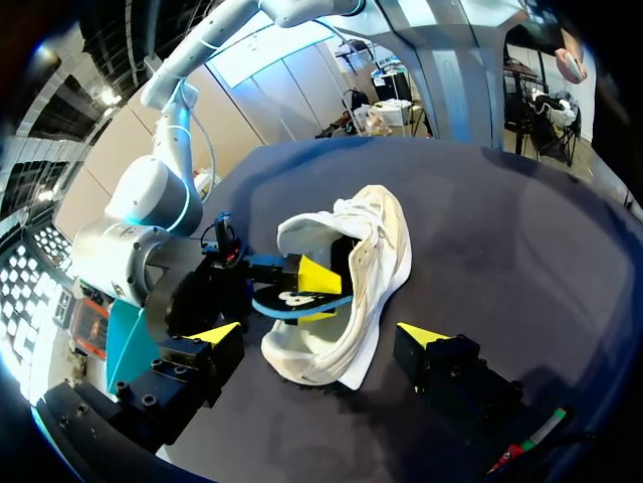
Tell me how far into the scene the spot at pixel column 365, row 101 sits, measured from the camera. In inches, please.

86.0 in or so.

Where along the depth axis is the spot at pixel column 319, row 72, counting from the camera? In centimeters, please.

I'd estimate 203.4 cm.

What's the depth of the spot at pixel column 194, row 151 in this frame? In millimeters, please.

Roughly 1668 mm.

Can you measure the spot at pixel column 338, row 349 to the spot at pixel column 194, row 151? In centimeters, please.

The distance is about 219.8 cm.

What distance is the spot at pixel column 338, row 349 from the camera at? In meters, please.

It's roughly 0.170 m from the lens.

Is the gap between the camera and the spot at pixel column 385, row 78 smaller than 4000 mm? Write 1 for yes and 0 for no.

1

